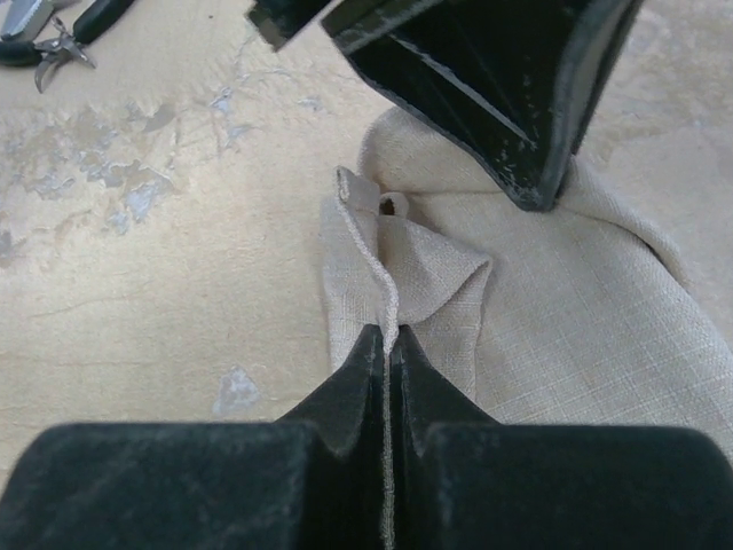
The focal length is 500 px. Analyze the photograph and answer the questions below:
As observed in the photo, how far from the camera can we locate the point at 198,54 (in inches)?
10.71

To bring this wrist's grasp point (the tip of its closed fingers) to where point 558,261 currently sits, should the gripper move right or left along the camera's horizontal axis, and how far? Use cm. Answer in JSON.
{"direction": "right", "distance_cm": 5.7}

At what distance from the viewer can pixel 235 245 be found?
0.675 feet

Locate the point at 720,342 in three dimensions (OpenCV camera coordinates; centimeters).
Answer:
(10.0, 1.9, 13.4)

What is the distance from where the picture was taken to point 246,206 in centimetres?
21.3

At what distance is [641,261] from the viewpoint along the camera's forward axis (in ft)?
0.483

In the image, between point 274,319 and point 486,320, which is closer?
point 486,320

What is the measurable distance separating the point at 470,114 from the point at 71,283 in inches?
7.22

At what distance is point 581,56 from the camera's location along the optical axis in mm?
100

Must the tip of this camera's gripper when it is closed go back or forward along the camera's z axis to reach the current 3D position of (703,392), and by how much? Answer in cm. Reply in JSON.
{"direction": "back", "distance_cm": 2.1}

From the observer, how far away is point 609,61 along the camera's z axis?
0.384 feet

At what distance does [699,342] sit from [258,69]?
22.5 cm

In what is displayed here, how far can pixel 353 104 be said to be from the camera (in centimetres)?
22.4

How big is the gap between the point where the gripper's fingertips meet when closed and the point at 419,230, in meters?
0.039

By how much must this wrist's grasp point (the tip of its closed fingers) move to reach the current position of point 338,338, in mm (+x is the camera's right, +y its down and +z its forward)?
(-16, 4, 22)

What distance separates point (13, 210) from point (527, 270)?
0.248 meters

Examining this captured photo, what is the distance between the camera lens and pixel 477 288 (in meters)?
0.162

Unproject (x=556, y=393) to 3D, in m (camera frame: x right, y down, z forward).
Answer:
(0.057, 0.036, 0.146)

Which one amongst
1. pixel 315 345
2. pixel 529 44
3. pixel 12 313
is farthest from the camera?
pixel 12 313

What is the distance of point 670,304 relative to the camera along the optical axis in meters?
0.140

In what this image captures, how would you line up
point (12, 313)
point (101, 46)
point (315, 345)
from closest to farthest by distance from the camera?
point (315, 345) < point (12, 313) < point (101, 46)

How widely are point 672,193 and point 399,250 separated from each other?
96 mm

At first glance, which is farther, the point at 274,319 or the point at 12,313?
the point at 12,313

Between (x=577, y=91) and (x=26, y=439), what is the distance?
219 mm

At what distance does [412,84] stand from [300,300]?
0.087 meters

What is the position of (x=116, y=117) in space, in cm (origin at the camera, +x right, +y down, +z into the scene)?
(-13.0, -8.2, 26.6)

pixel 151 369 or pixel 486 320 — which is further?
pixel 151 369
